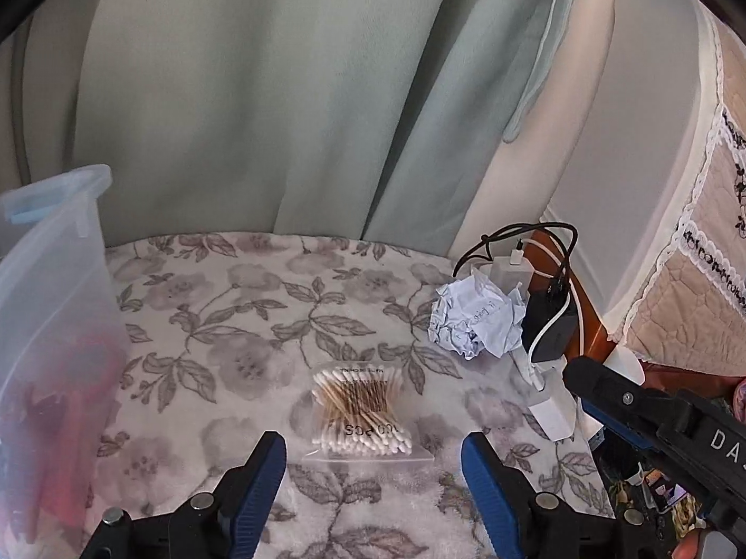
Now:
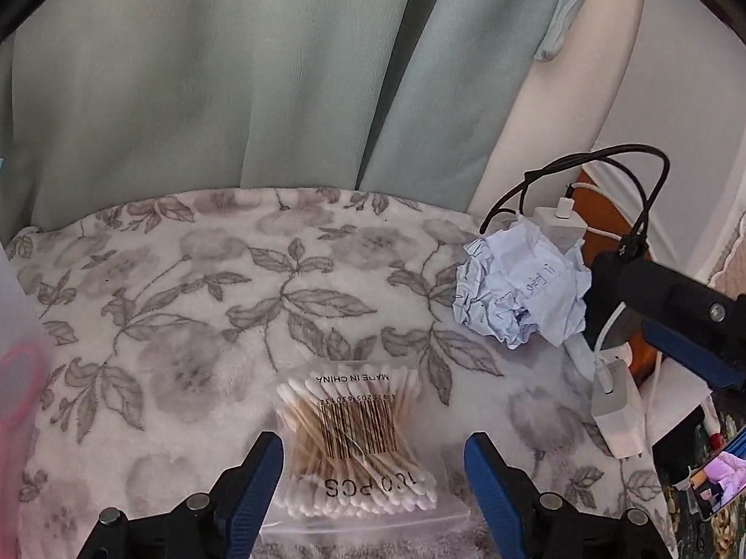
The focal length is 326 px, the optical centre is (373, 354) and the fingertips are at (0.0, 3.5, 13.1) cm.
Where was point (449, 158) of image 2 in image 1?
[434, 215]
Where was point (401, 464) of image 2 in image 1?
[389, 420]
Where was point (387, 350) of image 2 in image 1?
[382, 357]
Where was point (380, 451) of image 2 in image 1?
[377, 411]
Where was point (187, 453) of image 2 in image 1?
[250, 417]
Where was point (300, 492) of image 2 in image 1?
[330, 432]
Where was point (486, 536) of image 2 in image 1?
[446, 477]
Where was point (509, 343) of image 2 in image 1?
[466, 356]
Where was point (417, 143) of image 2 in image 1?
[409, 203]
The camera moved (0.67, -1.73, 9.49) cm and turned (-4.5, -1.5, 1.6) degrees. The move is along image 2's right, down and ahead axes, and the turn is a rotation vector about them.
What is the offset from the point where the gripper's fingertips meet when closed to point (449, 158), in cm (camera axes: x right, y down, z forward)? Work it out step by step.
In image 1: (434, 215)
Lens distortion: too large to triangulate
Depth by eye: about 26.5 cm
Right of the camera: about 7.3 cm
Down from the camera: about -18.7 cm
Offset = (right, down, depth) - fingertips = (7.3, -18.7, 26.5) - (0.0, 3.5, 13.1) = (7.3, -22.2, 13.4) cm
Between the fingers? no
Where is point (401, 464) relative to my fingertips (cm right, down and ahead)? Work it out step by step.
In image 1: (389, 420)
Lens distortion: small
With the camera's turn undone = (389, 420) rotated by (4.5, 1.5, -1.6) degrees = (399, 393)
Shift in y = 393 - 464 = -71 px
Pixels from centre = 393 - 354 = 39 px
Depth = (focal length * move down - pixels from centre * move ahead) / shift = (326 * (-1.73) - 39 * 9.49) / (-71) = (-563.98 - 370.11) / (-71) = -934.09 / (-71) = 13.2 cm
Right of the camera: about 1.2 cm
Down from the camera: about 4.7 cm
Offset = (right, down, depth) - fingertips = (1.2, 4.7, 13.2) - (0.0, 3.5, 13.1) = (1.2, 1.2, 0.1) cm
Between the fingers? maybe
